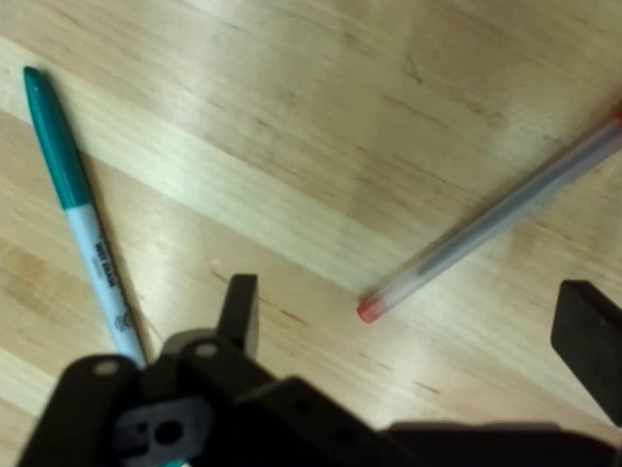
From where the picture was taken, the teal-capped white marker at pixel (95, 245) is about 218mm away.
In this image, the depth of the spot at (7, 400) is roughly 260mm.
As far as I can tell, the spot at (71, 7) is 198mm from the camera.
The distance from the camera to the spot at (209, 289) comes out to 224mm.
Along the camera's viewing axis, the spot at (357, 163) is 198mm out.
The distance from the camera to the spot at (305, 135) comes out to 198mm.
